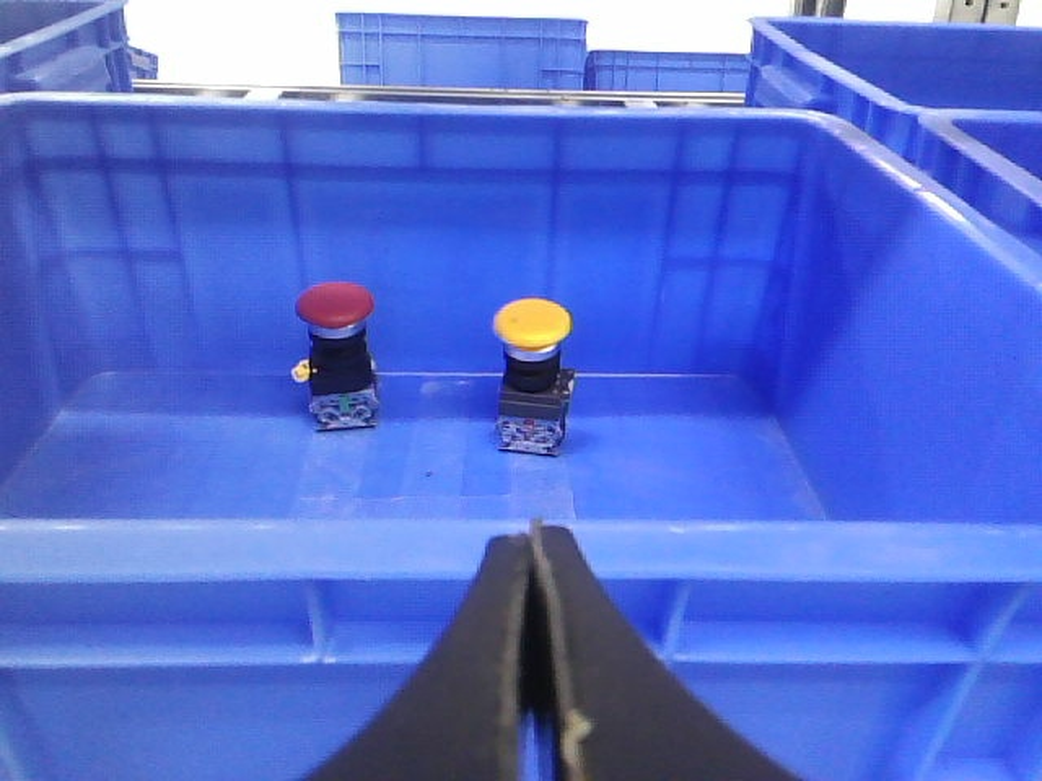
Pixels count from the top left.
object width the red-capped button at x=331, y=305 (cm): 3.8
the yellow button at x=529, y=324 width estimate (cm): 3.7
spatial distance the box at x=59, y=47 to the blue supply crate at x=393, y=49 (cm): 89.9
